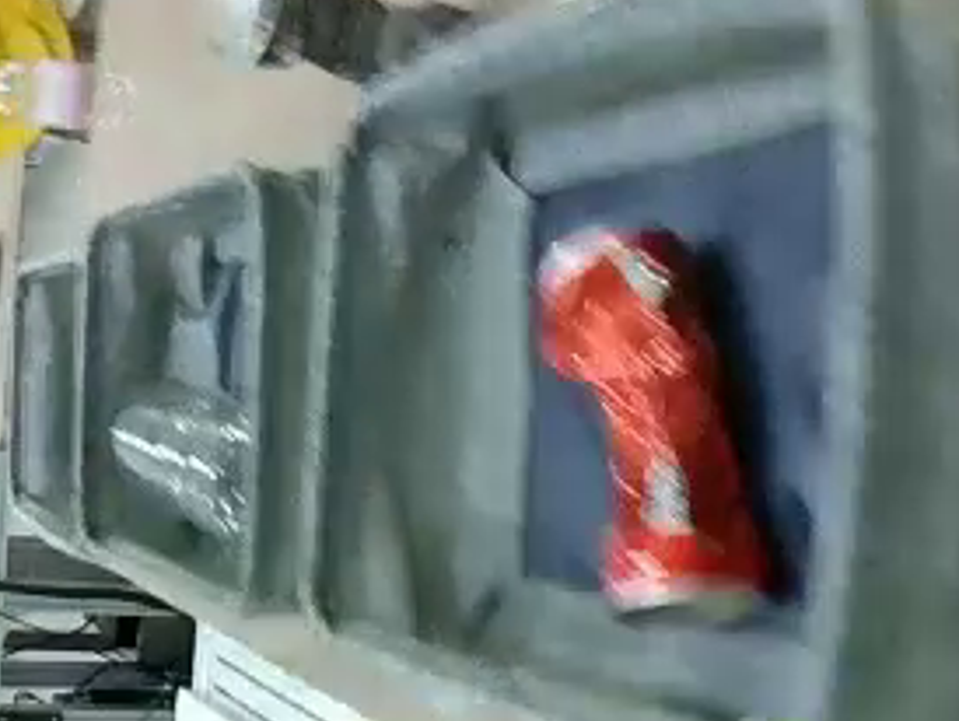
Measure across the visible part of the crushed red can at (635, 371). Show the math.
Physical span ≈ 12.7 cm
Edge pixels: (600, 230), (694, 607)
Span in the image = √((694 - 600)² + (607 - 230)²) = 389 px
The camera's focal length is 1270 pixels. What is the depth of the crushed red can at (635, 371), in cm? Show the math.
Distance = focal length × physical span / span in the image = 1270 × 12.7 / 389 = 41.5 cm
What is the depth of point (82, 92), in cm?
101.9
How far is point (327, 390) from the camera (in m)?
0.518
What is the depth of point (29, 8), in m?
2.627
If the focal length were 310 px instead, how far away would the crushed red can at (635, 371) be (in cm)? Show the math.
Distance = focal length × physical span / span in the image = 310 × 12.7 / 389 = 10.1 cm
